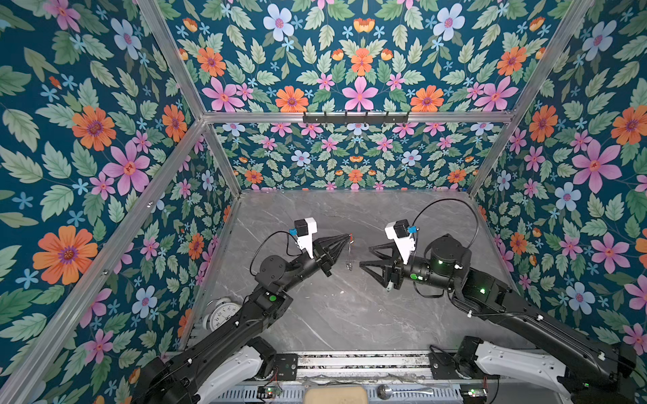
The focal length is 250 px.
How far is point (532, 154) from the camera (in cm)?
88.7
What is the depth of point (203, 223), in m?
1.00
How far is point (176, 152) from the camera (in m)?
0.81
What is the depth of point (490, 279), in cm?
48.9
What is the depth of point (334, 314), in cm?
86.3
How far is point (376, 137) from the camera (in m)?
1.04
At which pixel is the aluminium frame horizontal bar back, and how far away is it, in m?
(209, 118), 0.945 m
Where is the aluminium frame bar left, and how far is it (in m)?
(115, 253), 0.580 m
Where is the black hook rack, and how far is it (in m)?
(367, 119), 0.940 m
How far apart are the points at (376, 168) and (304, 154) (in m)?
0.35
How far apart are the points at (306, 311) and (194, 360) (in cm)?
46.7
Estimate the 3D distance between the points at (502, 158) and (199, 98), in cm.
122.7
